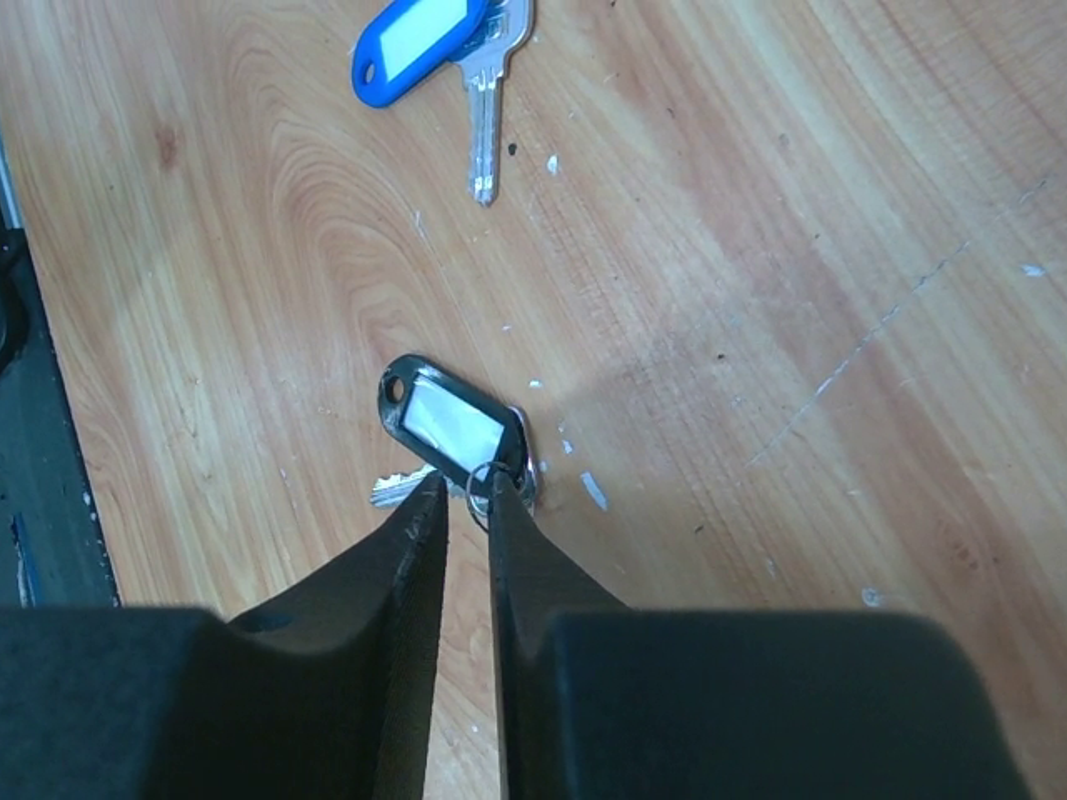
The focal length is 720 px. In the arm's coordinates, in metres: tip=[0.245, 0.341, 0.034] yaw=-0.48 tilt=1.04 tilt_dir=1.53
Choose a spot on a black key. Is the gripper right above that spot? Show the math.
Black key: at (454, 425)
Spot straight below the gripper: (511, 484)
Error right in the picture ~ -0.014 m
Error up in the picture ~ 0.013 m
Picture right, in the arm's axes = (cos(yaw), sin(yaw)) = (cos(-0.48), sin(-0.48)) = (0.887, -0.462)
Picture up, in the arm's axes = (-sin(yaw), cos(yaw)) = (0.462, 0.887)
Move = error right * picture right + error up * picture up = -0.014 * (0.887, -0.462) + 0.013 * (0.462, 0.887) = (-0.006, 0.018) m
Target = tip + move = (0.245, 0.341) + (-0.006, 0.018) = (0.239, 0.359) m
Length of the move = sqrt((-0.006)**2 + 0.018**2) = 0.019 m
Lined up (within 0.02 m)? 0.019 < 0.02, so yes
